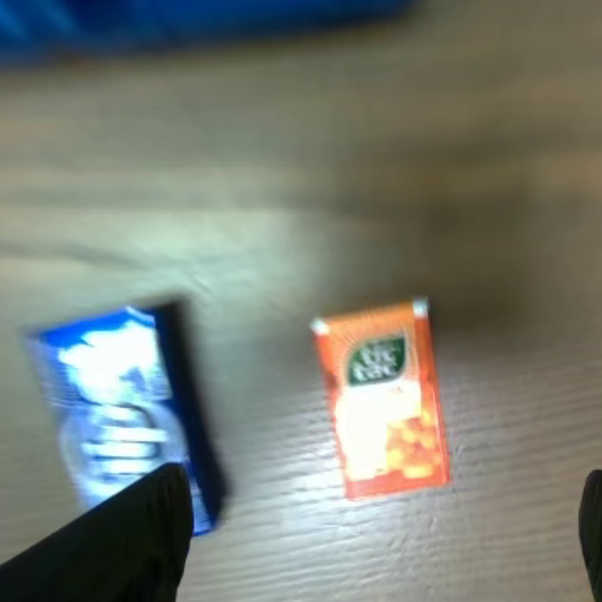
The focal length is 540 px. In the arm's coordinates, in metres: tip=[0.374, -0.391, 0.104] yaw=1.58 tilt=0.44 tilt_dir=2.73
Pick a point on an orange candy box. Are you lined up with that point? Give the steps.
Orange candy box: at (377, 358)
Going straight down, the gripper lands at: (341, 386)
Offset right in the image ≈ 0.013 m
Offset up in the image ≈ 0.010 m
Image right, in the arm's axes = (cos(yaw), sin(yaw)) = (cos(1.58), sin(1.58)) = (-0.009, 1.000)
Image up, in the arm's axes = (-sin(yaw), cos(yaw)) = (-1.000, -0.009)
Move = offset right × image right + offset up × image up = 0.013 × (-0.009, 1.000) + 0.010 × (-1.000, -0.009) = (-0.010, 0.013) m
New position = tip + move = (0.374, -0.391) + (-0.010, 0.013) = (0.364, -0.378) m
Distance to move = √((-0.010)² + 0.013²) = 0.016 m
Lined up (within 0.02 m)? 0.016 < 0.02, so yes
